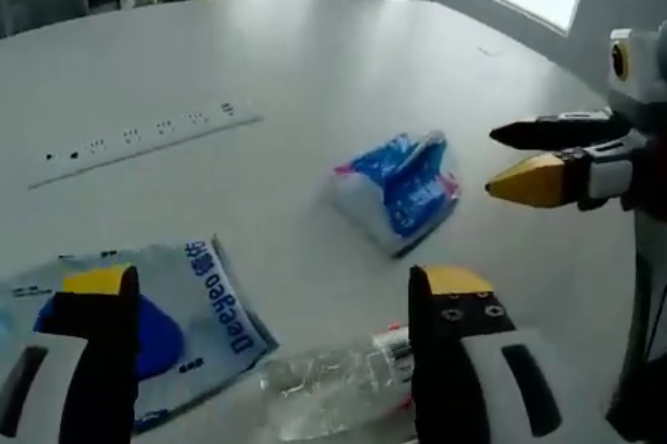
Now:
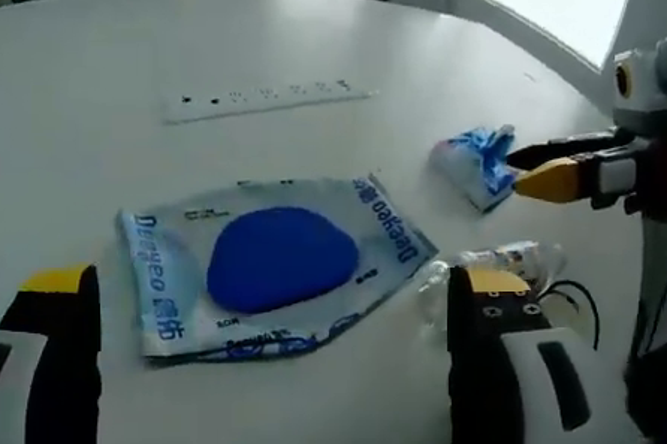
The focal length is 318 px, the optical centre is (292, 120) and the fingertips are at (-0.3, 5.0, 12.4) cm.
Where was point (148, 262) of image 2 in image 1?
out of view
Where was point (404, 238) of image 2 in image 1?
[236, 324]
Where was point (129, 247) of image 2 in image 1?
out of view
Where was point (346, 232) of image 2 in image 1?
[168, 313]
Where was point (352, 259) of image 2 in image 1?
[175, 345]
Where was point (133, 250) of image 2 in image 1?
out of view
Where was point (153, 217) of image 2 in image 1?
out of view
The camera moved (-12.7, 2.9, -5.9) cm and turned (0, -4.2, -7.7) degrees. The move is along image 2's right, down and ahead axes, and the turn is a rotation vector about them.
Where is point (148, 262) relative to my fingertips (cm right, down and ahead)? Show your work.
Match in image 1: out of view, so can't triangulate
Depth by eye ≈ 18.5 cm
Right of the camera ≈ -9.8 cm
Down from the camera ≈ 9.7 cm
Offset = (right, down, depth) - fingertips = (-9.8, 9.7, 18.5) - (-0.3, 5.0, 12.4) = (-9.5, 4.7, 6.1) cm
Between the fingers? no
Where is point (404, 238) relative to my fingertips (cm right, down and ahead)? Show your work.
Match in image 1: (236, 324)
Lens distortion: too large to triangulate
Depth by eye ≈ 23.0 cm
Right of the camera ≈ 8.9 cm
Down from the camera ≈ 9.4 cm
Offset = (right, down, depth) - fingertips = (8.9, 9.4, 23.0) - (-0.3, 5.0, 12.4) = (9.2, 4.4, 10.6) cm
Between the fingers? no
